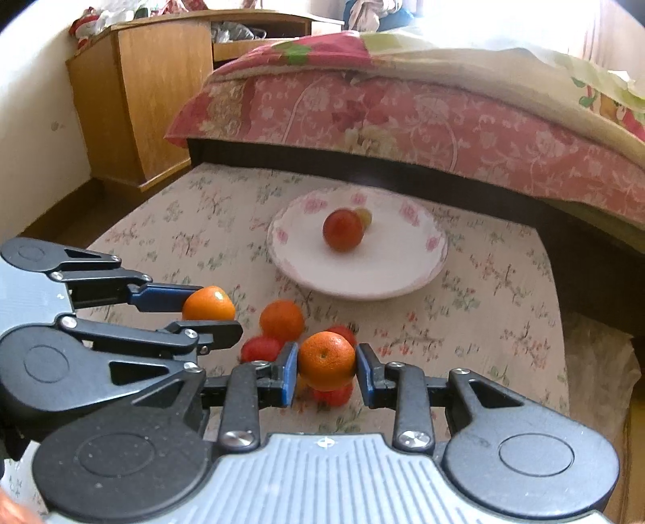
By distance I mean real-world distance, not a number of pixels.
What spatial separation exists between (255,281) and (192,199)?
21.3 centimetres

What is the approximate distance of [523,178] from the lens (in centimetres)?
30.5

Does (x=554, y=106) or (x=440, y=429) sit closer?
(x=440, y=429)

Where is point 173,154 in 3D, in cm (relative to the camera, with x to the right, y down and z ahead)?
(-48.4, -39.8, 80.9)

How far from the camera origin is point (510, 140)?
295 mm

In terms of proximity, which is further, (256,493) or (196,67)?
(196,67)

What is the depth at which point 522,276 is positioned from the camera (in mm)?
290

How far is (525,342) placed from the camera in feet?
0.76

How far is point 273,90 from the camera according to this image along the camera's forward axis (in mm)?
397

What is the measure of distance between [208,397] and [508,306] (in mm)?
285

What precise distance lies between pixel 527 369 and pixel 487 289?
99mm

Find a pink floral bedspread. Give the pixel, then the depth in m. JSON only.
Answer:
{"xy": [403, 117], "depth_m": 0.343}

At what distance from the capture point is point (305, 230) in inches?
13.12

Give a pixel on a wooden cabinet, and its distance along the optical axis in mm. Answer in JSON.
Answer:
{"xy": [145, 100], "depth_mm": 627}

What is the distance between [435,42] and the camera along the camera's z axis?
0.971ft

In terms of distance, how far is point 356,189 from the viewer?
14.17 inches

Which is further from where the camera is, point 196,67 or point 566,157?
point 196,67

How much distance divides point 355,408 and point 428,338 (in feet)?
0.29

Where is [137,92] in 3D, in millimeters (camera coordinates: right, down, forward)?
(-521, -522, 589)

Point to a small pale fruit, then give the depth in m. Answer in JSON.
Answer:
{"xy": [363, 216], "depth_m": 0.328}
